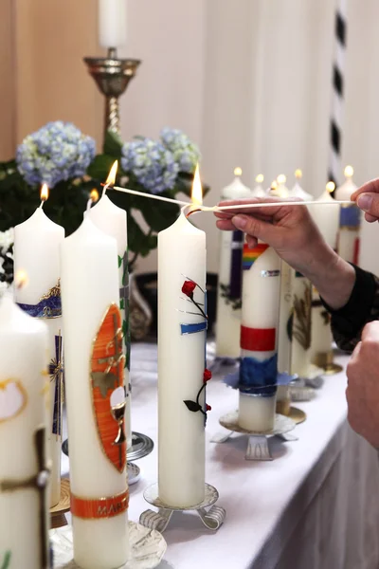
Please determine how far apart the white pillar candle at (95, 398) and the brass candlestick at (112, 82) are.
about 46.0 in
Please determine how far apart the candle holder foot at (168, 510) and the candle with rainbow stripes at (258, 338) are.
about 13.7 in
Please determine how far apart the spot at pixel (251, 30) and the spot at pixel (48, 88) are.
about 22.0 in
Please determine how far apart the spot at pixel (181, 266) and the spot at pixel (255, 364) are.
about 13.5 in
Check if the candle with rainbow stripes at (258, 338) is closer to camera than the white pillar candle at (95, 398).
no
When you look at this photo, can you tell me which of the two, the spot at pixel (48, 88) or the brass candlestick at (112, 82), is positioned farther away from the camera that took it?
the spot at pixel (48, 88)
